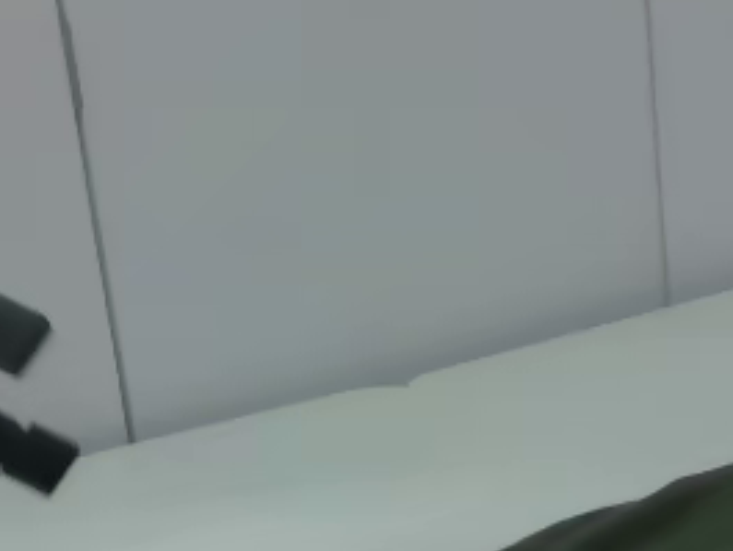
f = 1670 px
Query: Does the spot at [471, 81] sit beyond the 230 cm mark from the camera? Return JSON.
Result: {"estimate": false}
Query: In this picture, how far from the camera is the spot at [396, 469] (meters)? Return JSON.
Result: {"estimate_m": 0.809}
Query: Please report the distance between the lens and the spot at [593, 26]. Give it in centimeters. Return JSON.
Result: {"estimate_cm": 107.6}
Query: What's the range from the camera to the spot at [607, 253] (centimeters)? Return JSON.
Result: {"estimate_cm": 109.9}
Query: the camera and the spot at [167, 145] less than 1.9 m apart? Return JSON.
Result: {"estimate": true}
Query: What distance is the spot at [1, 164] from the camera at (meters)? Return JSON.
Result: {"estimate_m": 0.900}
